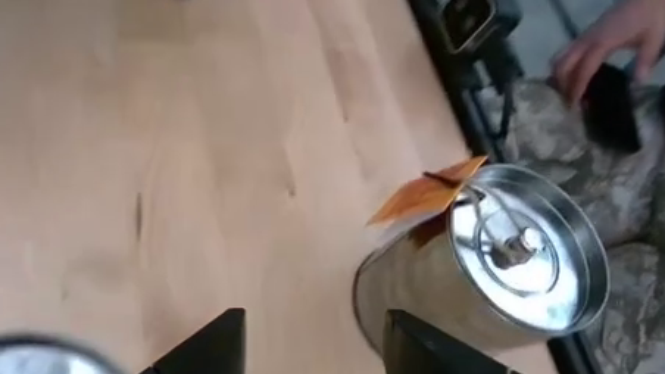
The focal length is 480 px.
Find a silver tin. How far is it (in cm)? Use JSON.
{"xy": [511, 295], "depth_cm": 18.9}
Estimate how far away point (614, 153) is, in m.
0.511
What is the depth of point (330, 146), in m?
0.308
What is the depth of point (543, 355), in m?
0.295
